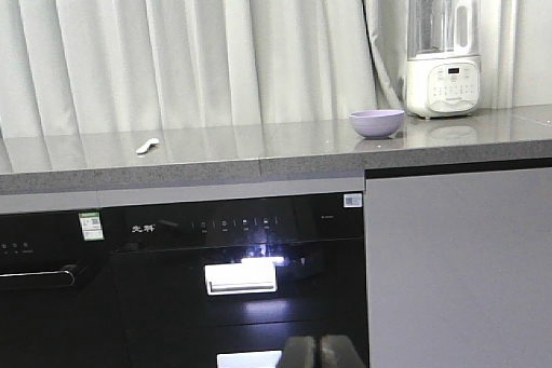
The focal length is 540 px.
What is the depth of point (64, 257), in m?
1.250
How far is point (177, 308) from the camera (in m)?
1.297
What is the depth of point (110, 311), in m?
1.291
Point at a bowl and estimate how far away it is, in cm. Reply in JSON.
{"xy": [371, 123], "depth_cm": 126.1}
